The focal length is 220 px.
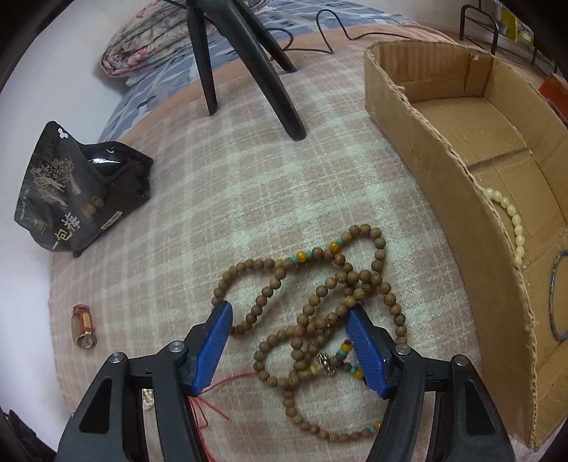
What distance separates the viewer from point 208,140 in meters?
0.20

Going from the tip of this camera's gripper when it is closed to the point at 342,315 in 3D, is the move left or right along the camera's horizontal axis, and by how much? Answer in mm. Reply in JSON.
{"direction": "right", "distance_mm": 29}

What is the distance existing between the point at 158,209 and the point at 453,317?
10.02 inches

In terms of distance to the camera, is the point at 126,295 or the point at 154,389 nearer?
the point at 154,389

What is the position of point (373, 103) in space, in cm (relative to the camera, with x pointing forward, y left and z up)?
(12.0, -6.1, 10.0)

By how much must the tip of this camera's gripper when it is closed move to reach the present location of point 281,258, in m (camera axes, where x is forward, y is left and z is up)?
(0.006, 0.003, 0.029)

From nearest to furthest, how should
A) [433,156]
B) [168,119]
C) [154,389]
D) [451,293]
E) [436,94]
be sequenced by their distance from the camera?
[154,389] < [433,156] < [451,293] < [436,94] < [168,119]

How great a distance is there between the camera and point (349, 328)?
0.11 metres

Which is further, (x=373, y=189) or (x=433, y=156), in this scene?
(x=373, y=189)

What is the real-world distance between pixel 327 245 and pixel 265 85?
0.439 feet

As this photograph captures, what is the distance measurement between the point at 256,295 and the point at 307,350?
0.05m

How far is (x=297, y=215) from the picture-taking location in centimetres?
14.1

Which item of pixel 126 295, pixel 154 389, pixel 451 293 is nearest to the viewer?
pixel 154 389

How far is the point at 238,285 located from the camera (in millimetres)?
139

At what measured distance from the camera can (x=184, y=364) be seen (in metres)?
0.07

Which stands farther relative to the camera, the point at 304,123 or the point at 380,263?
the point at 304,123

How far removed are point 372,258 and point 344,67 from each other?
22.1 cm

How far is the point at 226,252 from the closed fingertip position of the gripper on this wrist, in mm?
57

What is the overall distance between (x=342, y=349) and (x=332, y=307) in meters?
0.03

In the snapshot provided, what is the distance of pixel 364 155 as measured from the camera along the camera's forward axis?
0.460 feet

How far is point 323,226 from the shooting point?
13.4 cm

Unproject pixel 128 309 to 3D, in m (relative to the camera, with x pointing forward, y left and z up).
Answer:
(0.166, 0.152, -0.060)

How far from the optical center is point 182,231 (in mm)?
168

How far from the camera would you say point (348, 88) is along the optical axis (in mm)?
168

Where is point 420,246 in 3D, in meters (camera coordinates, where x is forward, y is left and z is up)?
(0.111, -0.080, 0.000)

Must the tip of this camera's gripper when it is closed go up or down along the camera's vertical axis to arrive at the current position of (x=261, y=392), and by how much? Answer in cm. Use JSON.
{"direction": "down", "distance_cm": 5.3}

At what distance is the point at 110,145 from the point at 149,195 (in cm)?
7.5
